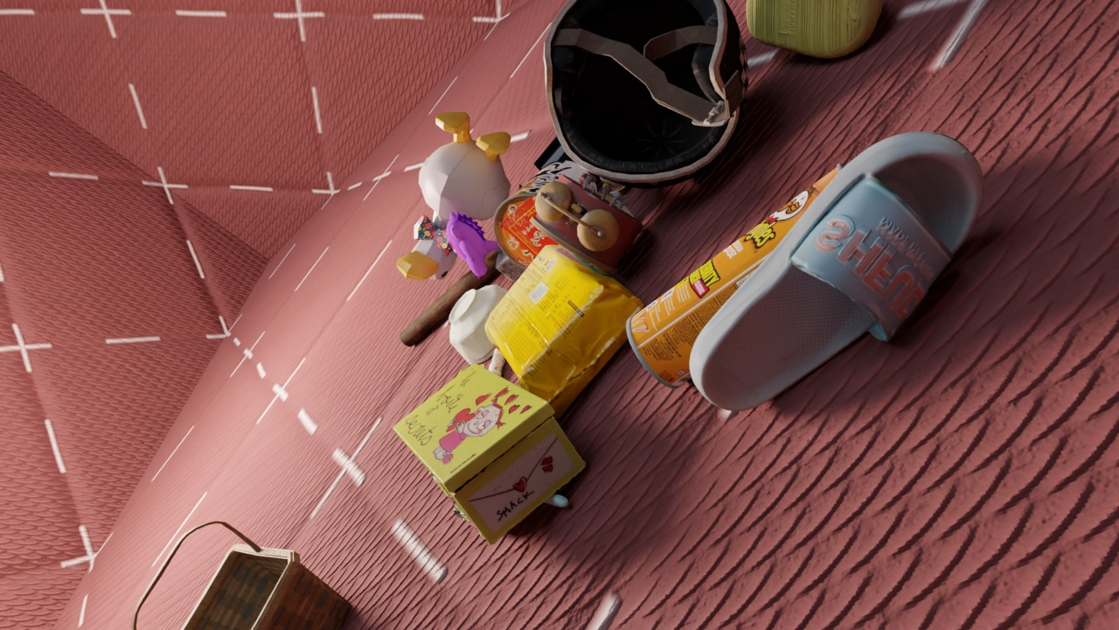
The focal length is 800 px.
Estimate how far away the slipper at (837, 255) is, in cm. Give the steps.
Opposite edges: (959, 142), (727, 409)
Physical span across the line of sight ≈ 24.5 cm
Span in pixels = √((959 - 727)² + (409 - 142)²) = 354 px
Distance = focal length · physical span / span in pixels = 800 · 24.5 / 354 = 55.4 cm
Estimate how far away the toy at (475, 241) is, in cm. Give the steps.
Opposite edges: (446, 225), (487, 269)
Physical span across the line of sight ≈ 8.8 cm
Span in pixels = √((487 - 446)² + (269 - 225)²) = 60 px
Distance = focal length · physical span / span in pixels = 800 · 8.8 / 60 = 117.3 cm
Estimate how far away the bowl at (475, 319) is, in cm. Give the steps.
Opposite edges: (487, 285), (469, 364)
Physical span across the line of sight ≈ 11.1 cm
Span in pixels = √((487 - 469)² + (364 - 285)²) = 81 px
Distance = focal length · physical span / span in pixels = 800 · 11.1 / 81 = 109.6 cm
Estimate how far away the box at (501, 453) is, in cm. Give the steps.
Opposite edges: (445, 383), (541, 504)
Physical span across the line of sight ≈ 15.5 cm
Span in pixels = √((541 - 445)² + (504 - 383)²) = 154 px
Distance = focal length · physical span / span in pixels = 800 · 15.5 / 154 = 80.5 cm
